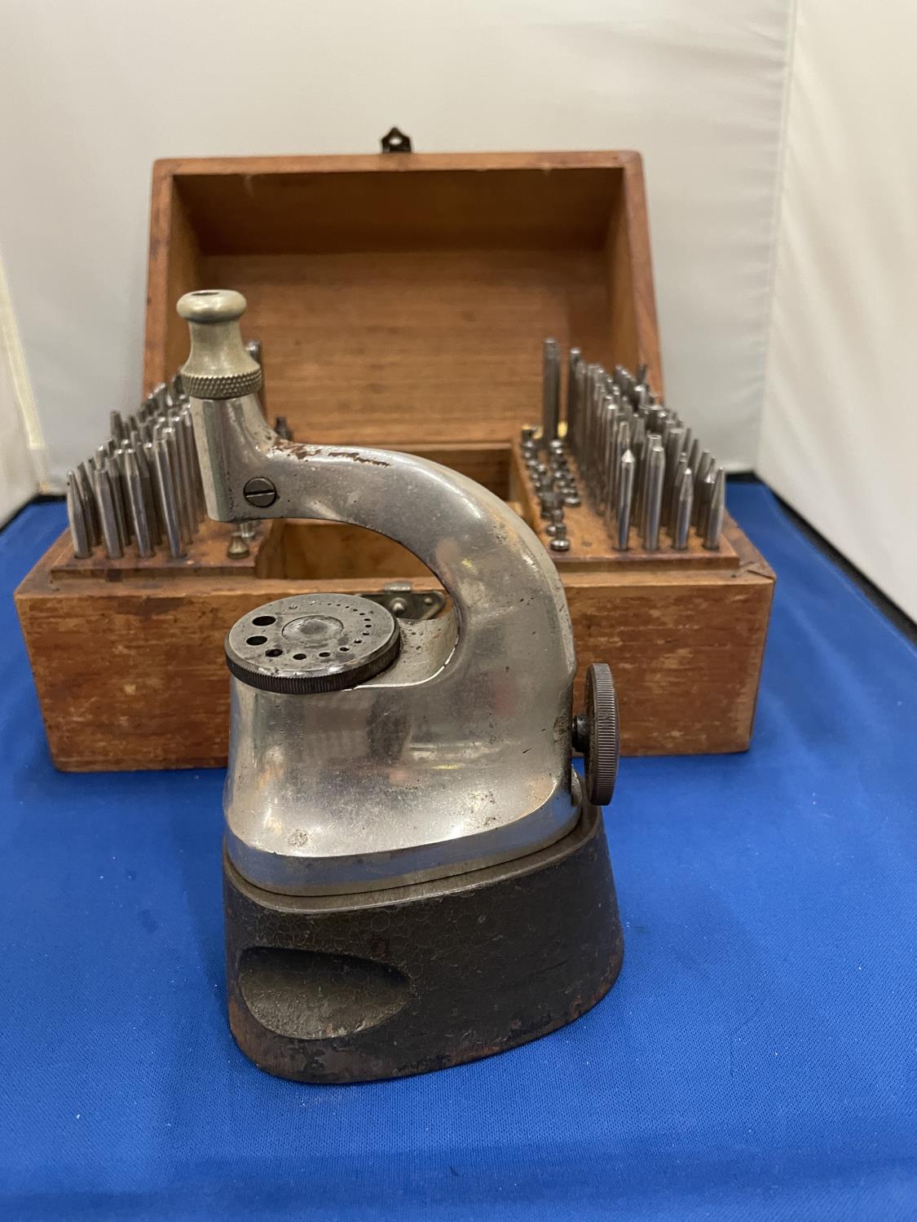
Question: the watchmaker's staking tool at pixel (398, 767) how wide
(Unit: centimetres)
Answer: About 8.1 centimetres.

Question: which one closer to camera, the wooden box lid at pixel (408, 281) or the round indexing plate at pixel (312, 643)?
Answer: The round indexing plate.

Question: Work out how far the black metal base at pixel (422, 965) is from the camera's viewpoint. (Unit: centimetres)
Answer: About 26.8 centimetres.

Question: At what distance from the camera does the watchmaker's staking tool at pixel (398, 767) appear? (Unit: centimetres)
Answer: About 26.6 centimetres.

